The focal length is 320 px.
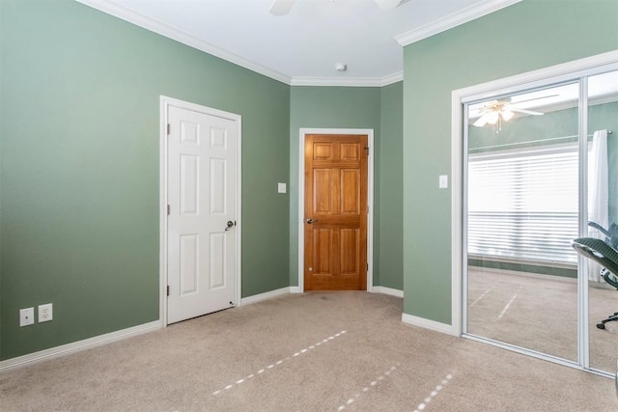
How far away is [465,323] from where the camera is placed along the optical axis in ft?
9.05

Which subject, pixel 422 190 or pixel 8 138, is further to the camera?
pixel 422 190

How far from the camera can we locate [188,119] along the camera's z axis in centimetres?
316

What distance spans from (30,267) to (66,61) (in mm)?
1527

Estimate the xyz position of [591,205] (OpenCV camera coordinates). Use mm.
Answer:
(1907, -7, 2182)

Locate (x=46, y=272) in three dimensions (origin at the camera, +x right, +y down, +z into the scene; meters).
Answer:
(-1.89, 0.48, 2.32)

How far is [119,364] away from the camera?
2260 mm

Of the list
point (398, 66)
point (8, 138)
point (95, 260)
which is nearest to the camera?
point (8, 138)

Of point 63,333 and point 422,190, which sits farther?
point 422,190

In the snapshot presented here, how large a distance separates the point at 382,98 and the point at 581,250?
2970mm

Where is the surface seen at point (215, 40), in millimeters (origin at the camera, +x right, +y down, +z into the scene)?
(-927, -1652, 3215)

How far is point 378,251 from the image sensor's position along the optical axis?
425cm

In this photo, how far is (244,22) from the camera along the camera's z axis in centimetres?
290

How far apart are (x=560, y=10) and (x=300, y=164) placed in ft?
9.33

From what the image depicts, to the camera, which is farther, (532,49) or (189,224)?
(189,224)

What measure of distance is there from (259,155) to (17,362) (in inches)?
108

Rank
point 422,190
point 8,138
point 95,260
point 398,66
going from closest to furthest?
point 8,138
point 95,260
point 422,190
point 398,66

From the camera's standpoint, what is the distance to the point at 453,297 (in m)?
2.78

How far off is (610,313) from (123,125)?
384 cm

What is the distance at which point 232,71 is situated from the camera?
3570 millimetres

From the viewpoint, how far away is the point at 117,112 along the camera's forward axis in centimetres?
268

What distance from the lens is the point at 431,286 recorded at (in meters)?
2.93

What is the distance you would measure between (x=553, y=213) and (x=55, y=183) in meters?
3.64
